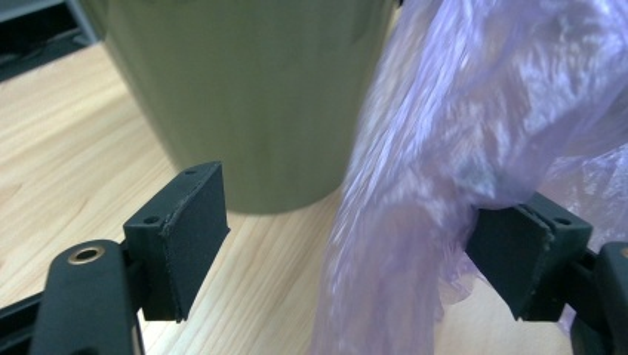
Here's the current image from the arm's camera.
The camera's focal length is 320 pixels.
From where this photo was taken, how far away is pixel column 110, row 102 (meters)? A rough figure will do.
The camera is 0.35 meters from pixel column 110, row 102.

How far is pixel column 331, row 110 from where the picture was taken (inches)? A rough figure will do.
I'd say 7 inches.

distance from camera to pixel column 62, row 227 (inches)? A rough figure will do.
Looks like 9 inches.

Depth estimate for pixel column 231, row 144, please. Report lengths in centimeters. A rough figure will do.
About 19 centimeters.

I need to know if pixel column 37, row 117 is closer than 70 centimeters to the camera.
Yes.

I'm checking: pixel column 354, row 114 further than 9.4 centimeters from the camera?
Yes.

